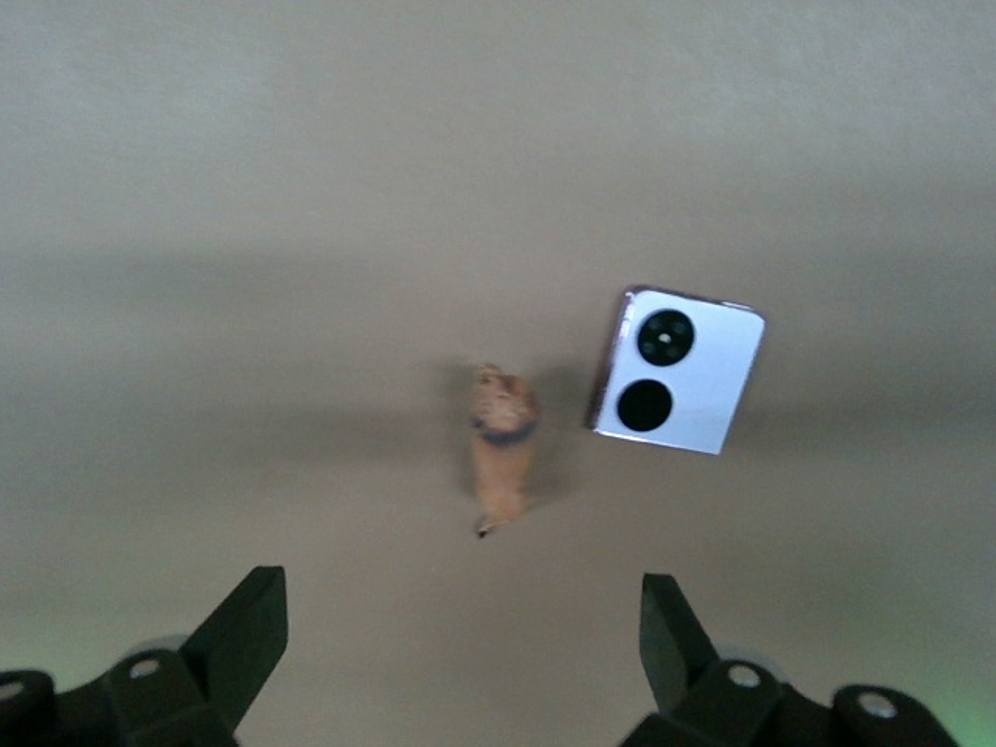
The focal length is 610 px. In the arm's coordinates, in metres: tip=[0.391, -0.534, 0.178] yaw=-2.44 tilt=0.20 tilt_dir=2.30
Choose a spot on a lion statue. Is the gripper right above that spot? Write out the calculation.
Lion statue: pixel (501, 445)
Where the gripper would land: (478, 439)
Error right in the picture ≈ 0.011 m
Error up in the picture ≈ -0.004 m
Picture right, in the arm's axes = (cos(yaw), sin(yaw)) = (cos(-2.44), sin(-2.44)) = (-0.764, -0.645)
Picture up, in the arm's axes = (-sin(yaw), cos(yaw)) = (0.645, -0.764)
Move = error right × picture right + error up × picture up = 0.011 × (-0.764, -0.645) + (-0.004) × (0.645, -0.764) = (-0.011, -0.004) m
Target = tip + move = (0.391, -0.534) + (-0.011, -0.004) = (0.380, -0.538) m
Distance to move = √((-0.011)² + (-0.004)²) = 0.012 m
Lined up (within 0.02 m)? 0.012 < 0.02, so yes
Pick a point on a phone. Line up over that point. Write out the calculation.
Phone: pixel (680, 372)
Where the gripper would land: (478, 439)
Error right in the picture ≈ 0.106 m
Error up in the picture ≈ 0.017 m
Picture right, in the arm's axes = (cos(yaw), sin(yaw)) = (cos(-2.44), sin(-2.44)) = (-0.764, -0.645)
Picture up, in the arm's axes = (-sin(yaw), cos(yaw)) = (0.645, -0.764)
Move = error right × picture right + error up × picture up = 0.106 × (-0.764, -0.645) + 0.017 × (0.645, -0.764) = (-0.070, -0.081) m
Target = tip + move = (0.391, -0.534) + (-0.070, -0.081) = (0.321, -0.615) m
Distance to move = √((-0.070)² + (-0.081)²) = 0.107 m
Lined up to begin with (within 0.02 m)? 0.107 ≥ 0.02, so no
